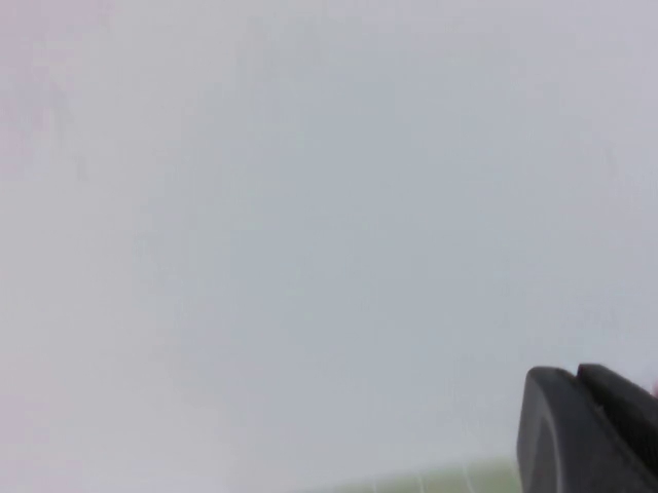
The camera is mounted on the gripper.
the spot at (6, 342) depth estimate (inches): 26.0
measured distance the spot at (516, 119) to the spot at (583, 83) (inches): 2.6
distance between the spot at (116, 157) and the spot at (121, 118) (inches): 1.5
sensor-to-spot at (392, 35) distance (inches): 22.4
viewer distance to the spot at (583, 83) (inches): 23.1
depth to the spot at (121, 118) (inches): 23.2
